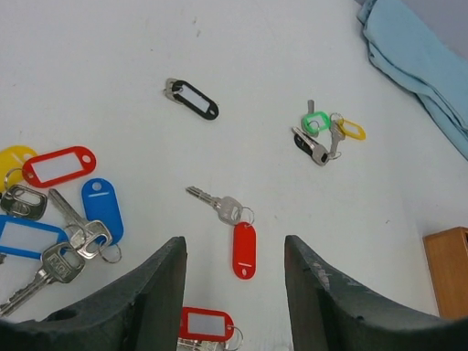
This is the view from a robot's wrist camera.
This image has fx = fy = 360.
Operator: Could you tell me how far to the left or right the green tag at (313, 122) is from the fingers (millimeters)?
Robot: 89 to the right
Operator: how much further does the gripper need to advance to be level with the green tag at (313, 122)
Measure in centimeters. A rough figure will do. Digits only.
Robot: 24
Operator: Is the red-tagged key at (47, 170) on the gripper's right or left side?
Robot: left
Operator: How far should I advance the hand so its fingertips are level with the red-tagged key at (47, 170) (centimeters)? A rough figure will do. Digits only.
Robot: 9
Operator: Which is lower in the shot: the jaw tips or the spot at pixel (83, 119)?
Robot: the jaw tips
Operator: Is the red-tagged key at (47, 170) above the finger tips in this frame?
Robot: yes
